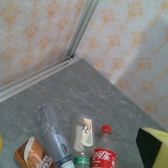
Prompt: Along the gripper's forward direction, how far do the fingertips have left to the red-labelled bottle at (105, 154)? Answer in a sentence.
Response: Looking down the gripper's axis, the fingertips are behind the red-labelled bottle at (105, 154) by 170 millimetres.

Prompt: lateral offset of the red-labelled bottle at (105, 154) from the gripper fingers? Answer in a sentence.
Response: The side-to-side move that centers the gripper on the red-labelled bottle at (105, 154) is 95 millimetres right.

